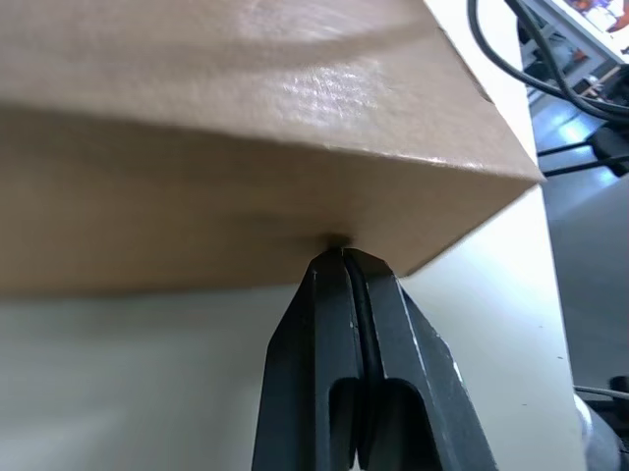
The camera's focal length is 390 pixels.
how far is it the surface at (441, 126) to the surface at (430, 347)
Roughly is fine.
Estimated: 5 cm.
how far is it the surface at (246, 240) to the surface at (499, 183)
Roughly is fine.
Estimated: 6 cm.
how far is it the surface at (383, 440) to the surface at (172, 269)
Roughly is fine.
Estimated: 5 cm.
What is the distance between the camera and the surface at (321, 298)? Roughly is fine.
7 cm.
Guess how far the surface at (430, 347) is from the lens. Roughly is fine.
6 cm from the camera.
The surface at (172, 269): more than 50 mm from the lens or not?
yes
